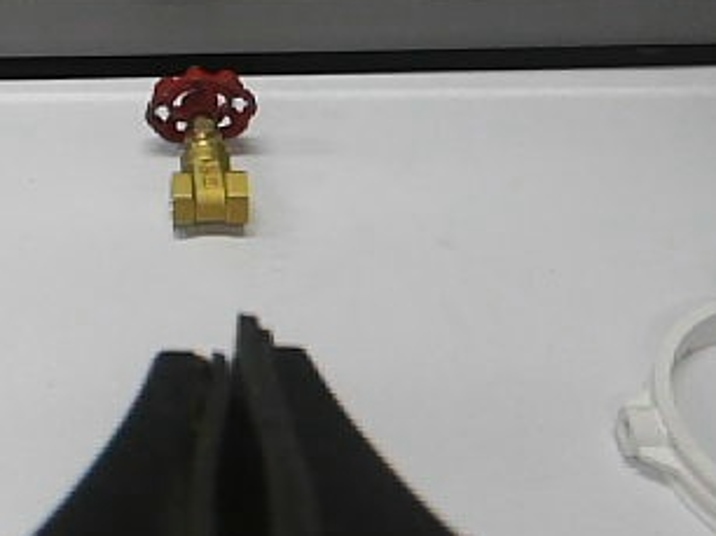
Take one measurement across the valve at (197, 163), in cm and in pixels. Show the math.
Actual span ≈ 7.3 cm
Opposite edges: (193, 226), (203, 72)
Apparent span = √((203 − 193)² + (226 − 72)²) = 154 px
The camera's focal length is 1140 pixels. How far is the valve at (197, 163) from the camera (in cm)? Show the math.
Depth = focal length × actual span ÷ apparent span = 1140 × 7.3 ÷ 154 = 54.0 cm
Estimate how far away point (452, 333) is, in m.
0.470
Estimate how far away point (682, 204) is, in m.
0.537
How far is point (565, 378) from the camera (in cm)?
45.3
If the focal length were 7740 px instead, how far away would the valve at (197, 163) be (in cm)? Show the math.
Depth = focal length × actual span ÷ apparent span = 7740 × 7.3 ÷ 154 = 366.9 cm
